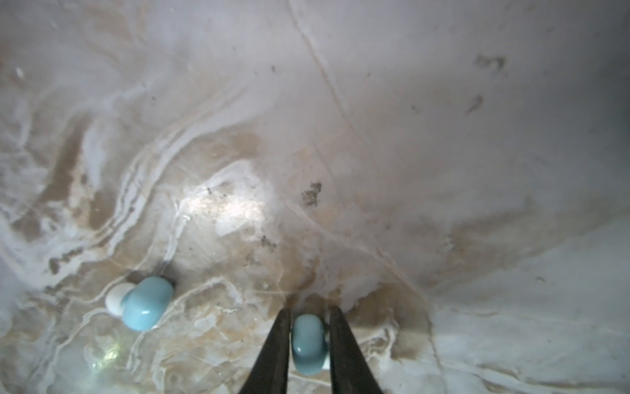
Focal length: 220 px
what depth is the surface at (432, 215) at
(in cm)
Approx. 7.4 cm
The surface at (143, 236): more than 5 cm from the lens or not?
Yes
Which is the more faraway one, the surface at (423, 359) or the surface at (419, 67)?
The surface at (423, 359)
